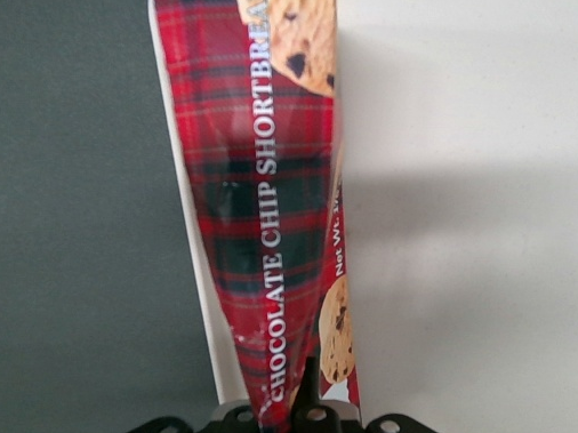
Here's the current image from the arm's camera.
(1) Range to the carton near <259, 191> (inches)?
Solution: 3.9 inches
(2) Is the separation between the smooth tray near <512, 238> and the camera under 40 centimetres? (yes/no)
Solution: yes
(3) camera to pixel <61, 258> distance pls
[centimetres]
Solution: 23.0 centimetres
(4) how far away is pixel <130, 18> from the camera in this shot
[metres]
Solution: 0.204 metres
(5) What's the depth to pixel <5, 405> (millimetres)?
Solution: 250 millimetres
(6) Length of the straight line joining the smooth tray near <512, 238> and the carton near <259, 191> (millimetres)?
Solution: 149 millimetres
